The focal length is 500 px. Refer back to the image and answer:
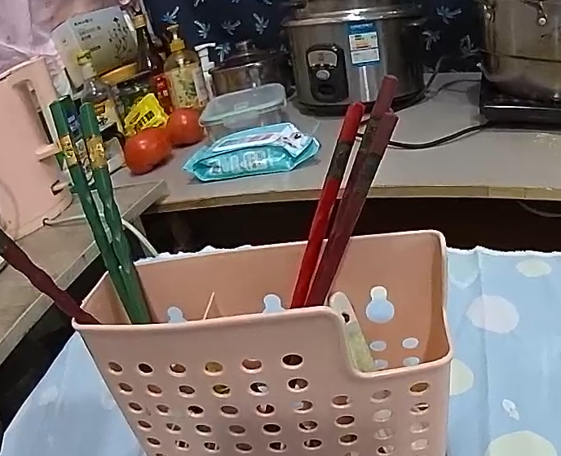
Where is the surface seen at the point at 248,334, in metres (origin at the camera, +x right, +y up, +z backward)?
(-0.014, -0.045, -0.214)

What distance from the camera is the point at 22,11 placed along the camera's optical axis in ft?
3.05

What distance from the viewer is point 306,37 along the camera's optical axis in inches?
34.27

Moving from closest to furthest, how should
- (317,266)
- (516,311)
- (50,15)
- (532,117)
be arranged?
(317,266) < (516,311) < (532,117) < (50,15)

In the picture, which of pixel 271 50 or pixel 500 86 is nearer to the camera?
pixel 500 86

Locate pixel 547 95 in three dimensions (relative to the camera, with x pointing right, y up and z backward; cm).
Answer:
(39.4, 22.7, -69.3)

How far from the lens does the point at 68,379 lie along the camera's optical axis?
439 mm

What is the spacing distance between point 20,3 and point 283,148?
73.1 centimetres

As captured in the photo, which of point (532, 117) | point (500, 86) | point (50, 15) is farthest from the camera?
point (50, 15)

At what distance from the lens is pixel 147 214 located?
74.9 cm

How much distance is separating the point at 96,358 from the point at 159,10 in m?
1.23

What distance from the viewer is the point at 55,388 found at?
1.421 ft

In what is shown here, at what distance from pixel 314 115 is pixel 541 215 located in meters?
0.48

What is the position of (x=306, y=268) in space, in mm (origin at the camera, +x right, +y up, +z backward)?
(13, -21, -260)

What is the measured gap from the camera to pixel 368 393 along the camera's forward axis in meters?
0.23

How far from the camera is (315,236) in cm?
25.6

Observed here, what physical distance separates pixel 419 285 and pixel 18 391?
0.45m

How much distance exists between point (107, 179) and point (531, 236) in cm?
59.4

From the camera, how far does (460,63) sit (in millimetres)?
1092

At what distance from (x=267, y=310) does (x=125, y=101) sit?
2.982ft

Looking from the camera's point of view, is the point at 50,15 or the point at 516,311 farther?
the point at 50,15

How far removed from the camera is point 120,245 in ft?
0.89

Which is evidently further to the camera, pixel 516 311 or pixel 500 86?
pixel 500 86
